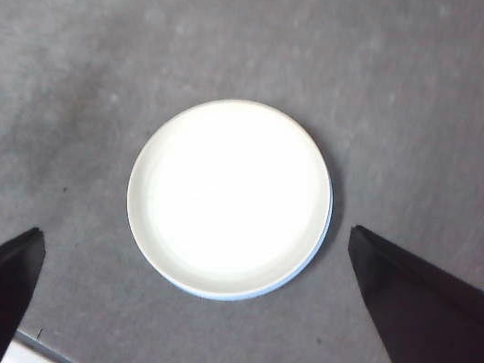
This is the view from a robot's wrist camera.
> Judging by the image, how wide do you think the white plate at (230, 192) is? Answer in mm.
203 mm
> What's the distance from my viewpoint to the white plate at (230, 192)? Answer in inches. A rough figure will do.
17 in
